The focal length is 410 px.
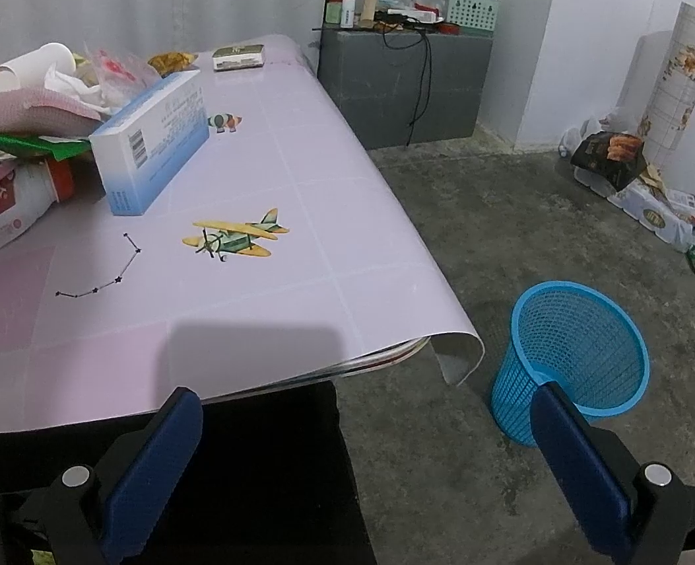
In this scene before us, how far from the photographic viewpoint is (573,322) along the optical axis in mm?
624

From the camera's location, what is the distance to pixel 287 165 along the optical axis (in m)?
0.314

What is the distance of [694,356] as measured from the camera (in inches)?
28.86

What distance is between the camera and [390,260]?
0.241 metres

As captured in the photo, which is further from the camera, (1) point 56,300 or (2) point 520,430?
(2) point 520,430

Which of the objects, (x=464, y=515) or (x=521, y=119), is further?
(x=521, y=119)

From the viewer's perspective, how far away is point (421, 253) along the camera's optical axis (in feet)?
0.840

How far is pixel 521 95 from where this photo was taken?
1.206 m

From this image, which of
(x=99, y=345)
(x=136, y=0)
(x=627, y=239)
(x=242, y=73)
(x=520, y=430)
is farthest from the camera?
(x=627, y=239)

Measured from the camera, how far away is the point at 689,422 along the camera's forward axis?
0.617 m

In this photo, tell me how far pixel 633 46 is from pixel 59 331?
6.044ft

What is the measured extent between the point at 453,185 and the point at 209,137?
91.9 cm

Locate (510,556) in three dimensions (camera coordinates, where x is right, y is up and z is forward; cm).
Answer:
(24.7, -42.8, 49.0)

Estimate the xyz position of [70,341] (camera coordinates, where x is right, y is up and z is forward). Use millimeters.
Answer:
(-155, -33, 188)

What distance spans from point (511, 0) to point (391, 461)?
1.405 m

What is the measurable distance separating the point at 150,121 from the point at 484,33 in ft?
4.107

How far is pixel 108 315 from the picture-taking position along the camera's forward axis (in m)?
0.203

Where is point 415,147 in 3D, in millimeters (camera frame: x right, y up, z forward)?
(223, 447, 1289)

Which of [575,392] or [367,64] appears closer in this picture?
[575,392]

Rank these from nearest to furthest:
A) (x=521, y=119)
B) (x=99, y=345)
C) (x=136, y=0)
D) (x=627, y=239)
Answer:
(x=99, y=345) → (x=136, y=0) → (x=627, y=239) → (x=521, y=119)

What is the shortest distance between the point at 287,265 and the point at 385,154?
1102mm

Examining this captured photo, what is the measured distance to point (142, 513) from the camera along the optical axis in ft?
0.226

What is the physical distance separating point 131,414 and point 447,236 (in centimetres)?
90.8
